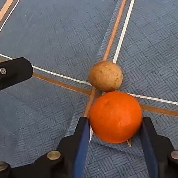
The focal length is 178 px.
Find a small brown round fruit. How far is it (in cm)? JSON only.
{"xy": [105, 75], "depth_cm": 12.9}
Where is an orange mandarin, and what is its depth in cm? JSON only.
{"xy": [115, 116], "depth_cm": 10.9}
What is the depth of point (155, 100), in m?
0.132
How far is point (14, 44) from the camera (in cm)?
20.6
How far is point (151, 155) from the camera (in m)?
0.085
